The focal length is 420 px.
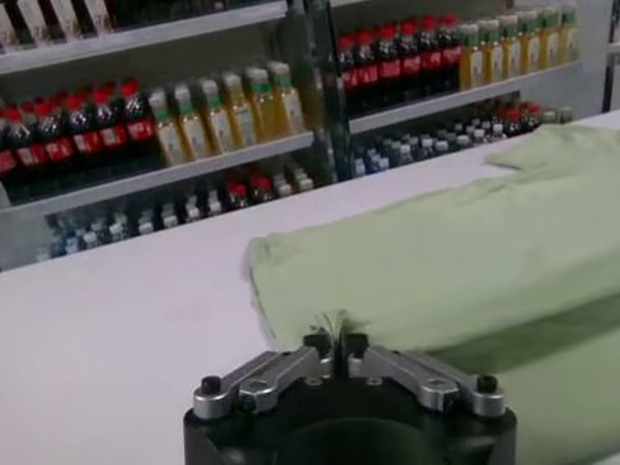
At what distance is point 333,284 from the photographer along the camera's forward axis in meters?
0.358

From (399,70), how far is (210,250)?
1.071 m

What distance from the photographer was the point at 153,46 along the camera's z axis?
134.1 cm

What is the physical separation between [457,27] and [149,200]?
1.182m

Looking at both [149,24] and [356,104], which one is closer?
[149,24]

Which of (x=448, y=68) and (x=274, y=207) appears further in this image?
(x=448, y=68)

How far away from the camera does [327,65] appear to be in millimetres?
1140

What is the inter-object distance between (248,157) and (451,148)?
0.722 meters

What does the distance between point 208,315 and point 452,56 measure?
129.1 centimetres

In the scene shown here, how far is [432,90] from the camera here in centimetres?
138.0

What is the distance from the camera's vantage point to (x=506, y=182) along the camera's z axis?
471 millimetres

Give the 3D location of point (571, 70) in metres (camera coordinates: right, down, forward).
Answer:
(0.907, -0.562, 1.442)

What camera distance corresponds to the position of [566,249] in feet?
1.120

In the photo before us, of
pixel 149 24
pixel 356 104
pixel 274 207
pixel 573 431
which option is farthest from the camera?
pixel 356 104

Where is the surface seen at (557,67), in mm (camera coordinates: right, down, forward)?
(850, -564, 1428)

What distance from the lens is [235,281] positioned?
40.5 centimetres

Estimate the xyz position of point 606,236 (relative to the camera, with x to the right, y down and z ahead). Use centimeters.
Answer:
(25.0, 0.4, 34.8)

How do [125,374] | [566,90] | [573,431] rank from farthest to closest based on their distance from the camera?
[566,90], [125,374], [573,431]

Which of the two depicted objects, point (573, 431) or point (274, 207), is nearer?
point (573, 431)

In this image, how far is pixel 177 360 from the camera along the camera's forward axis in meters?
0.314

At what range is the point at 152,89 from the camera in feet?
4.447

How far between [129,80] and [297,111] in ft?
1.679

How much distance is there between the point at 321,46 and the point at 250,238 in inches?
32.15
